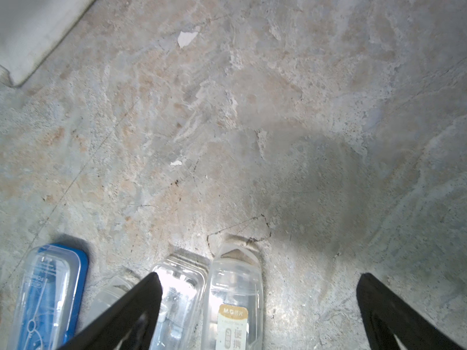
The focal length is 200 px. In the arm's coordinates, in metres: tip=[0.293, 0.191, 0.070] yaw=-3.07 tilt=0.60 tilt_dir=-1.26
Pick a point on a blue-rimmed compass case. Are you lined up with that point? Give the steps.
Blue-rimmed compass case: pixel (56, 265)
Spot straight below the gripper: (270, 249)
Error right in the image ≈ -0.187 m
Error up in the image ≈ -0.018 m
Image right, in the arm's axes = (cos(yaw), sin(yaw)) = (cos(-3.07), sin(-3.07)) = (-0.997, -0.072)
Image up, in the arm's axes = (-sin(yaw), cos(yaw)) = (0.072, -0.997)
Move = error right × image right + error up × image up = -0.187 × (-0.997, -0.072) + (-0.018) × (0.072, -0.997) = (0.185, 0.031) m
New position = tip + move = (0.293, 0.191) + (0.185, 0.031) = (0.478, 0.222) m
Distance to move = √(0.185² + 0.031²) = 0.188 m
Lined up (within 0.02 m)? 0.188 ≥ 0.02, so no
